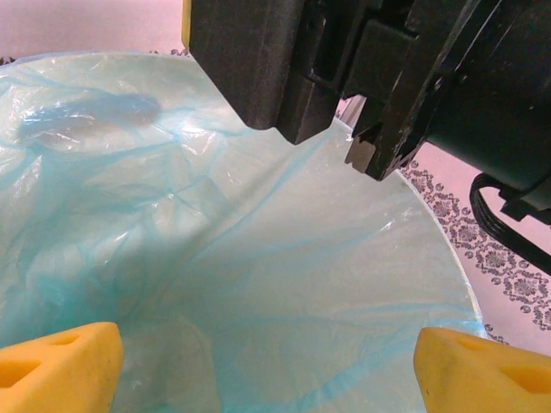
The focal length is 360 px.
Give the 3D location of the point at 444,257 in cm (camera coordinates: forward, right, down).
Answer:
(19.7, 9.3, 2.8)

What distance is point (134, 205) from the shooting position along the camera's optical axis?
11.06 inches

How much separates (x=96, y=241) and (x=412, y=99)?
0.257 m

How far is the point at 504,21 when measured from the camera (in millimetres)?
85

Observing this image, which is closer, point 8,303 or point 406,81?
point 406,81

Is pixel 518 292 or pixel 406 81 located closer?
pixel 406 81

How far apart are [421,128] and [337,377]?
18.5 cm

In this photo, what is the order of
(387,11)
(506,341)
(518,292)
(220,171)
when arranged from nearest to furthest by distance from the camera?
(387,11), (220,171), (518,292), (506,341)

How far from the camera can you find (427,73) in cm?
7.5

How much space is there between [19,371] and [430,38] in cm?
10.6

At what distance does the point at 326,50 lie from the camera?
0.300 ft

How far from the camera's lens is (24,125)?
0.185m

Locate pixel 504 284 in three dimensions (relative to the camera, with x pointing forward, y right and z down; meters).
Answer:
(0.606, 0.389, 0.132)

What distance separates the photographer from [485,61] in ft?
0.290

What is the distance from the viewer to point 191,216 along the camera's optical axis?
302 mm

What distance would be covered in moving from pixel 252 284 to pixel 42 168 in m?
0.171

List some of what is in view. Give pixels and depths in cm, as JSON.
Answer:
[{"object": "liner", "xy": [253, 264], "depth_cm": 29.5}]

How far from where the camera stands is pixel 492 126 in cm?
9.3
